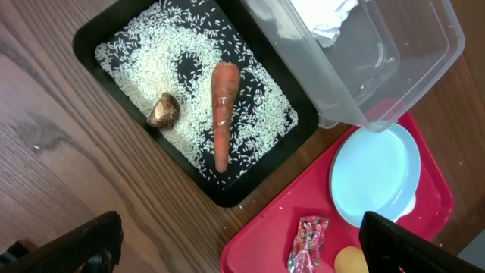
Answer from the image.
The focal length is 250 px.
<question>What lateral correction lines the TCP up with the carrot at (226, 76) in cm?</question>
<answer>2.0 cm left</answer>
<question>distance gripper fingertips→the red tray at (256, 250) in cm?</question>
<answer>32.3 cm</answer>
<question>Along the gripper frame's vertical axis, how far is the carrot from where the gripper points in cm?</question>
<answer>0.6 cm up</answer>
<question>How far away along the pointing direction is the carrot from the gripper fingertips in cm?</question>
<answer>23.4 cm</answer>
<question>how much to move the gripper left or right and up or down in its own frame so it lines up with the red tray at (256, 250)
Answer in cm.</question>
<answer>2.2 cm right, 25.6 cm down</answer>
